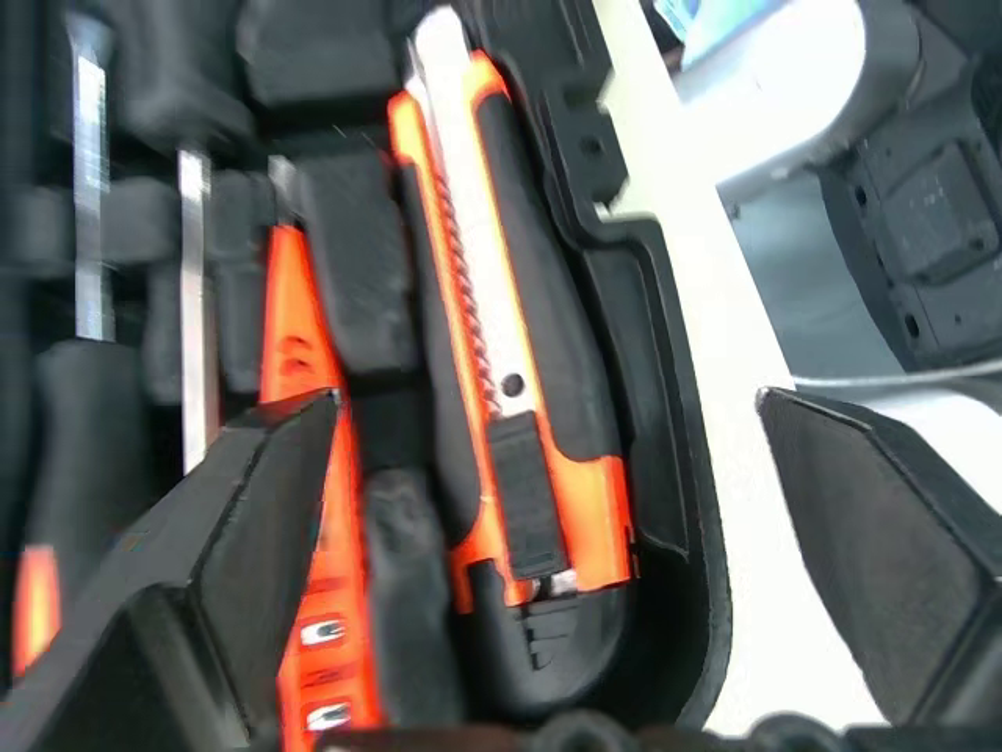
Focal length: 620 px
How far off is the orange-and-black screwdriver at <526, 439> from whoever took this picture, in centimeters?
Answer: The depth is 11.9 centimeters.
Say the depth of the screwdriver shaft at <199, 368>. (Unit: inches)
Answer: That's 4.9 inches.
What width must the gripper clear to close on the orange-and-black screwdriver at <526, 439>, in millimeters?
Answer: Something like 34 millimeters.
